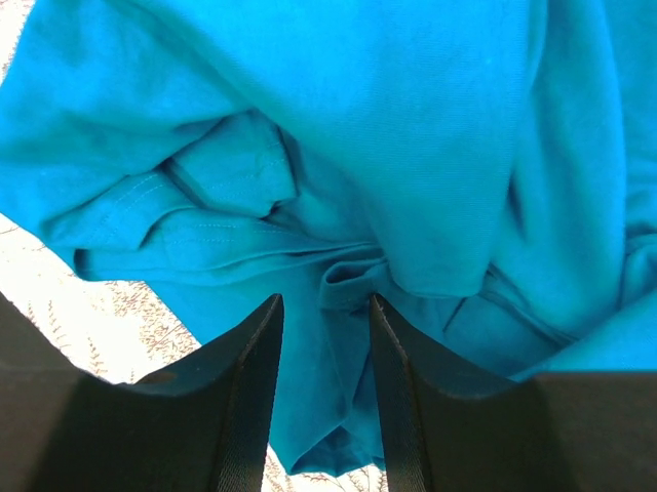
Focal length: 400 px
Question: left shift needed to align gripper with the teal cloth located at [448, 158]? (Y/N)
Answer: N

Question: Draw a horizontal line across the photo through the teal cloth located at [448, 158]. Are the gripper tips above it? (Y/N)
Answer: N

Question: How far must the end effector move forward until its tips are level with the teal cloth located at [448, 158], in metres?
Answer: approximately 0.010 m

